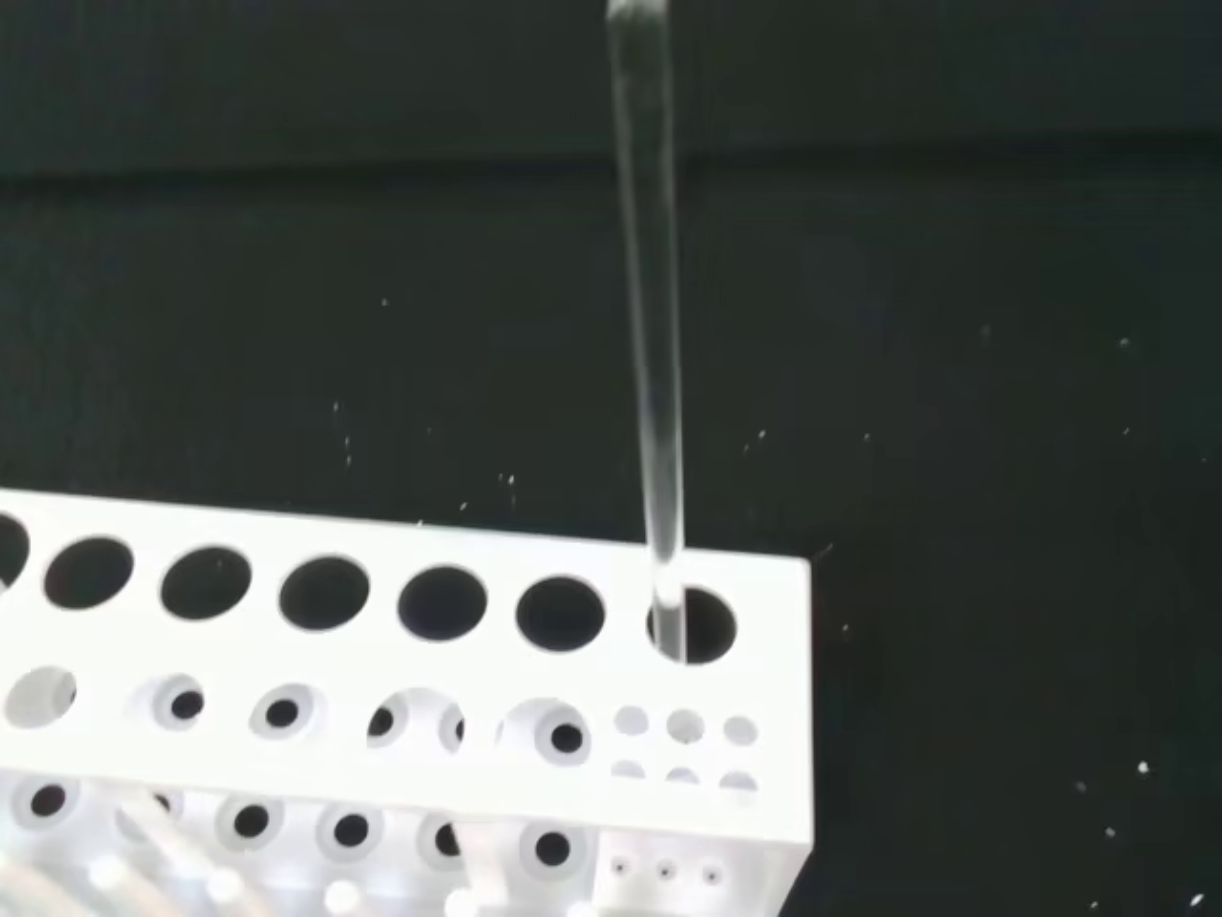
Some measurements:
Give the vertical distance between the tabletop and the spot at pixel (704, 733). Its height is 8.8 centimetres.
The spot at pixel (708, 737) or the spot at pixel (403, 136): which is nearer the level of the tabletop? It's the spot at pixel (403, 136).
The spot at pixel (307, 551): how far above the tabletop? Its height is 8.8 centimetres.
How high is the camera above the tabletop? The camera is at 33.7 centimetres.
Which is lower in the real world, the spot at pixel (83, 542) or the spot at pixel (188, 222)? The spot at pixel (188, 222) is lower.
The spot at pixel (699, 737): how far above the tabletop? It's 8.6 centimetres up.
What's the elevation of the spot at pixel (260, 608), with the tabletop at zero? It's 8.9 centimetres up.
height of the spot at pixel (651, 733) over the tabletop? Its height is 8.8 centimetres.
